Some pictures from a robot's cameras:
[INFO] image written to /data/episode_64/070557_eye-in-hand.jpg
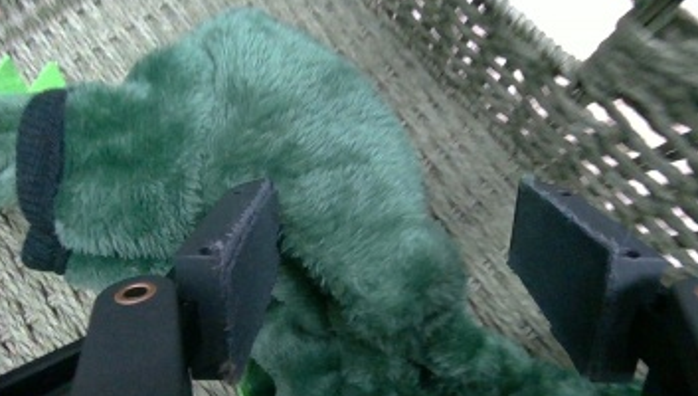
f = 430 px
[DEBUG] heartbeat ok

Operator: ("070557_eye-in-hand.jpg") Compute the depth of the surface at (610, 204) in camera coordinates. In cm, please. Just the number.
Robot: 15.8
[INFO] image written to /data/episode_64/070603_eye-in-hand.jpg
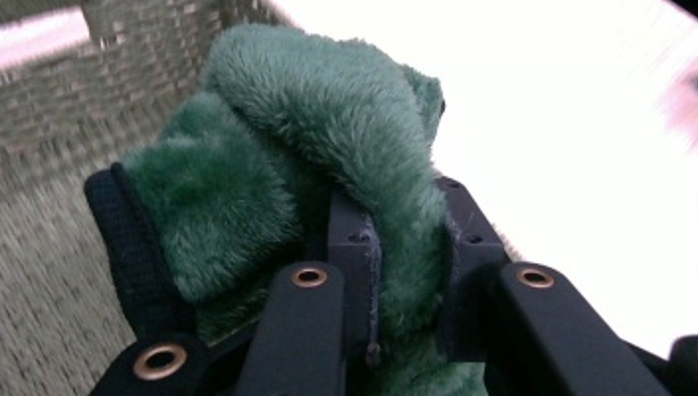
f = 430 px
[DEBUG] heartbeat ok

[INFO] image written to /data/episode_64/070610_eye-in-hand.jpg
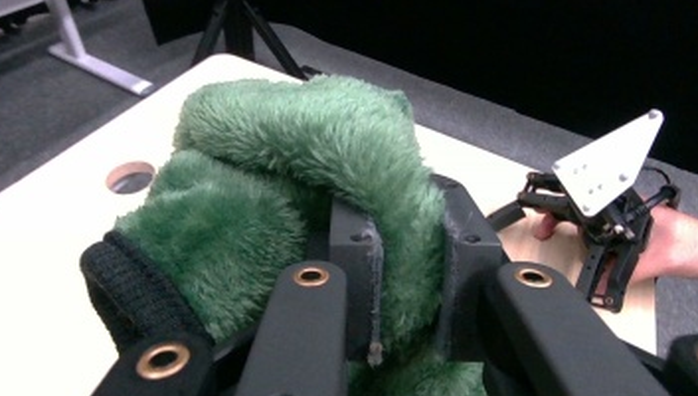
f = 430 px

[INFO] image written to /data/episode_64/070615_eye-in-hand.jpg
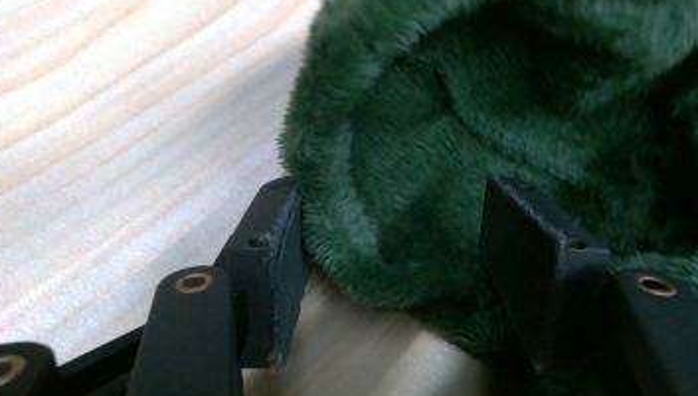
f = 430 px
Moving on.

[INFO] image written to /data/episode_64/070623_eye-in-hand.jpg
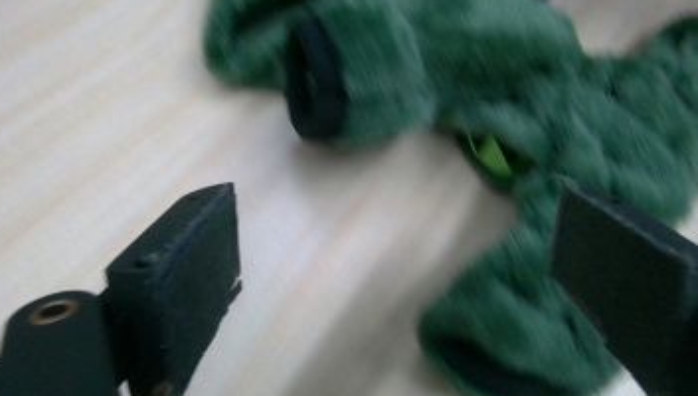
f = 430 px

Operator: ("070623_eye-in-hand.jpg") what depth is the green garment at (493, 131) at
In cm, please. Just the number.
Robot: 17.7
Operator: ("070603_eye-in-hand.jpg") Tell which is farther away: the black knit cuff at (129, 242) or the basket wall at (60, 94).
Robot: basket wall
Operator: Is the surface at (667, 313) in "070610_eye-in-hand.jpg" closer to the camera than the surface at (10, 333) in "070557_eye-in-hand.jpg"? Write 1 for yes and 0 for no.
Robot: 0
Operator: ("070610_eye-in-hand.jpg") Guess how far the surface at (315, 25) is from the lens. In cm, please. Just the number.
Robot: 169.2
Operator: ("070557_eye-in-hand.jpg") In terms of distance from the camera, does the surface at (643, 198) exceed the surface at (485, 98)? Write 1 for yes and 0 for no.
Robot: 0
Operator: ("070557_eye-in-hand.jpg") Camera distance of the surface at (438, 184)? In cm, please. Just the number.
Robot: 18.8
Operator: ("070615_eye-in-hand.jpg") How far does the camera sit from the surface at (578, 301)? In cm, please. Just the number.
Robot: 7.1
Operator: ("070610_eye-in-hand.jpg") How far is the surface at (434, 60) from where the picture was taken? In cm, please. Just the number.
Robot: 148.1
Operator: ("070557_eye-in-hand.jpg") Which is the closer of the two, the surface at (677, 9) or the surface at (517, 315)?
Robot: surface at (677, 9)
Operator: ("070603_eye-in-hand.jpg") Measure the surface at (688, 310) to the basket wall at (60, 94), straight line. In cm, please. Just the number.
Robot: 49.1
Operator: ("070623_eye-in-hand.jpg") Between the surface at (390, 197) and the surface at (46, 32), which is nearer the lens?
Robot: surface at (390, 197)
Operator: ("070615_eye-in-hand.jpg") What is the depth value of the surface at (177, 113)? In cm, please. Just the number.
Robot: 12.0
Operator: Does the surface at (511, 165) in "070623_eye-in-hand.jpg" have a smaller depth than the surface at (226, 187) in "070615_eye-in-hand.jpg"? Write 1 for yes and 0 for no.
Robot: 0
